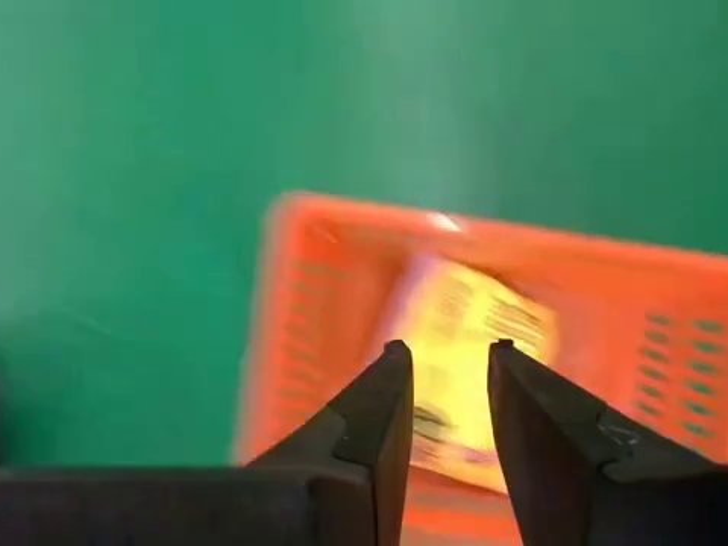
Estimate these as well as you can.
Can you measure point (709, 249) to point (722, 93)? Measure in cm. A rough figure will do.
Roughly 7 centimeters in a straight line.

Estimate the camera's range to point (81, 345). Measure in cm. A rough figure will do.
It's about 22 centimeters away.

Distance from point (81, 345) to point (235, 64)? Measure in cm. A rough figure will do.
Approximately 14 centimeters.

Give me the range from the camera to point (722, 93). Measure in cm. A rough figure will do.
It's about 20 centimeters away.

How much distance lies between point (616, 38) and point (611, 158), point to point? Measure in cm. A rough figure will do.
Approximately 5 centimeters.

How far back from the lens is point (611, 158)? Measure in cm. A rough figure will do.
It's about 20 centimeters away.

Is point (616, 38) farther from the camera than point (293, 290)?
Yes

